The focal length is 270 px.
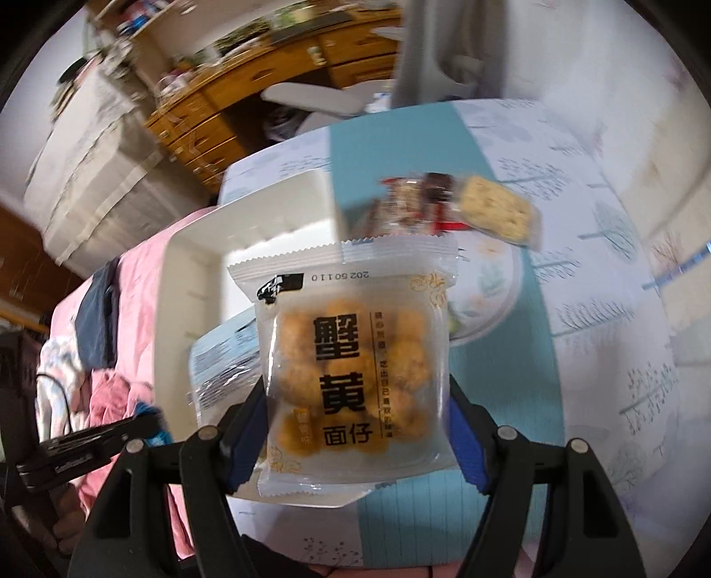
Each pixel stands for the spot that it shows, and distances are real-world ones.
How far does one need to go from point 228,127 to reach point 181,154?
27.3 centimetres

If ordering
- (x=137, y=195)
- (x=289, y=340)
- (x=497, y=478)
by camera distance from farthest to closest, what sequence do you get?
(x=137, y=195) > (x=289, y=340) > (x=497, y=478)

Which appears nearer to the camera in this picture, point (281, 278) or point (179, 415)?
point (281, 278)

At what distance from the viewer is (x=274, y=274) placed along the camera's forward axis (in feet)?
0.348

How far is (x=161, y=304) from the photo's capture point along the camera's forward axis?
10.53 inches

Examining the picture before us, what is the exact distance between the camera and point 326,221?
1.073 ft

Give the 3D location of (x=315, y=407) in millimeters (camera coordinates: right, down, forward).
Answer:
(-15, 37, 95)

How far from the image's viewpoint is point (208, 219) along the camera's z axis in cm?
28.6

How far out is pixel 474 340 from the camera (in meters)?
0.249

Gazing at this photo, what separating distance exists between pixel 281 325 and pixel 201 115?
3.944ft

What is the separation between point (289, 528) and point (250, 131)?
143.5 cm

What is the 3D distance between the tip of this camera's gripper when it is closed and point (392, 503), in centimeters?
18.7

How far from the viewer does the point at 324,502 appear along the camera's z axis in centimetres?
16.4

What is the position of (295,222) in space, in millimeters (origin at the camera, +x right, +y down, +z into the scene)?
(-77, -106, 323)

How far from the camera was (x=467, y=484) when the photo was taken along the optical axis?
0.208 metres

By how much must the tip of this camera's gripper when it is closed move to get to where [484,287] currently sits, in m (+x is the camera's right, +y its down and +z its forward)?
(0.131, -0.056, 0.132)

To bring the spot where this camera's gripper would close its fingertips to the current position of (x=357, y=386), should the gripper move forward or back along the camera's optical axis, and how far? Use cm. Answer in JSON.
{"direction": "back", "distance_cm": 3.4}

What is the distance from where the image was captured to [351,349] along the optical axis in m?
0.097

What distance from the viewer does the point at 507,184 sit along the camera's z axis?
28.8 centimetres

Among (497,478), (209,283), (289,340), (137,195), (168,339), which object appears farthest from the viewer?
(137,195)

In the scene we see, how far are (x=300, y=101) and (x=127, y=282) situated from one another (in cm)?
73.1

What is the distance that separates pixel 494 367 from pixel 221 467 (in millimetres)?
247

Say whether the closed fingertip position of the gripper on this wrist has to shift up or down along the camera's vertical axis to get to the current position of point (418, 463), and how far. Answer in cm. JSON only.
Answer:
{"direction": "down", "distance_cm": 2.4}

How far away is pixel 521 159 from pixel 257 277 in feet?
1.268

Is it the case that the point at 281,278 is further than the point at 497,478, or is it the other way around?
the point at 281,278

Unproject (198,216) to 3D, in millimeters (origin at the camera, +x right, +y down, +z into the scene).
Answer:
(-414, -235, 595)

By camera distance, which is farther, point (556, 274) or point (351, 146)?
point (351, 146)
